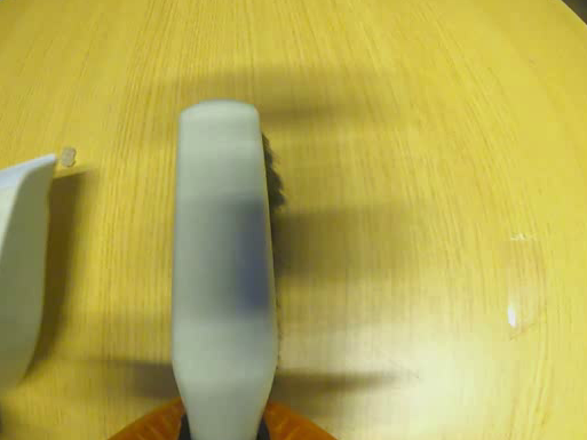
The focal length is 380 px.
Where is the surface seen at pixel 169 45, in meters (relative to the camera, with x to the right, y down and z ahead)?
(-0.066, -0.118, 0.183)

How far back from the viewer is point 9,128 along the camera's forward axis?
0.173 m

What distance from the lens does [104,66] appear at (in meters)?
0.181

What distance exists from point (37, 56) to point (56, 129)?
88 mm

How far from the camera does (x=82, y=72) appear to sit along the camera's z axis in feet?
0.591

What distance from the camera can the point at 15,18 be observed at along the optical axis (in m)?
0.203

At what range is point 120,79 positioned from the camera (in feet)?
0.582

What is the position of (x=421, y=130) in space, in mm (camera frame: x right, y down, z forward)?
(65, -50, 171)

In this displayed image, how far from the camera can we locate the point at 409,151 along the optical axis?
168 millimetres

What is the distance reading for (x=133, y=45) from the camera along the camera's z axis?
0.605ft

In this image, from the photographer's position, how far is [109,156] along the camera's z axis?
0.165 m

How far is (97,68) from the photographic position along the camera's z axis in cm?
18.1

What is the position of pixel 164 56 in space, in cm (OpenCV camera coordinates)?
(-6.8, -10.8, 18.1)

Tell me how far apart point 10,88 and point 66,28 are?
0.065 meters
